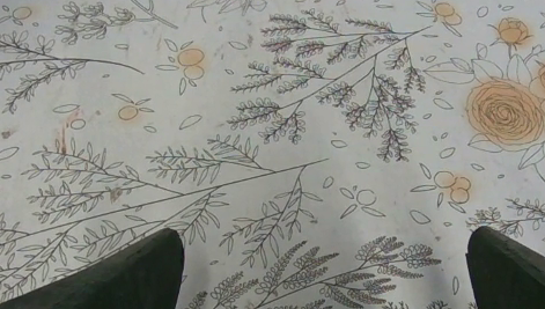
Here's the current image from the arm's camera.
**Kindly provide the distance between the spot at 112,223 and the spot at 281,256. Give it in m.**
0.071 m.

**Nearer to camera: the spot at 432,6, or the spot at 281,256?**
The spot at 281,256.

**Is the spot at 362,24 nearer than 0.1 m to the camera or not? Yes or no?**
No.

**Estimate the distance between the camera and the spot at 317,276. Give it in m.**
0.196 m.

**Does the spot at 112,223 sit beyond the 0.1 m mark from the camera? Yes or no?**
Yes.

